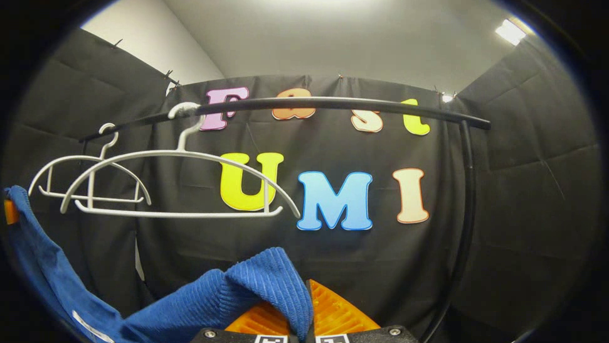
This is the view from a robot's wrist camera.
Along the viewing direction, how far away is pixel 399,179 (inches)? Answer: 33.8
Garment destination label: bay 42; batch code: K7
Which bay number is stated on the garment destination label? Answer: Bay 42.
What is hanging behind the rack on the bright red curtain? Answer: The curtain is black, not red; it bears colourful letters.
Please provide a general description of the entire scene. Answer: A dark rack with white hangers stands before black fabric that is decorated with large colourful letters. In the foreground, orange gripper fingers are visible beside a piece of blue ribbed fabric. The fisheye view also shows a pale ceiling with lighting above.
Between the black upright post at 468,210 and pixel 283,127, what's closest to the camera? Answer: black upright post at 468,210
